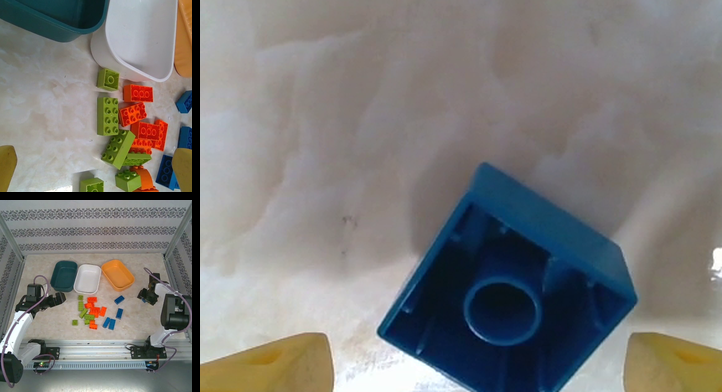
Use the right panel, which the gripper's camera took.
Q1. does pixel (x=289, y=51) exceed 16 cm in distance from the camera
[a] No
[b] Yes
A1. [a]

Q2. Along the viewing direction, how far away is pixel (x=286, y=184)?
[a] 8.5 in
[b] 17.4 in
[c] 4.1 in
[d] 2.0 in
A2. [c]

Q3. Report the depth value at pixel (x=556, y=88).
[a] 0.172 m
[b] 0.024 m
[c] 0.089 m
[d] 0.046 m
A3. [c]

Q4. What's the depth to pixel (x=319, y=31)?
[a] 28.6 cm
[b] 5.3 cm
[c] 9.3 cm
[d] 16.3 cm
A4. [c]

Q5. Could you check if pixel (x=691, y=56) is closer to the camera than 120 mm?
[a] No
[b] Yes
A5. [b]

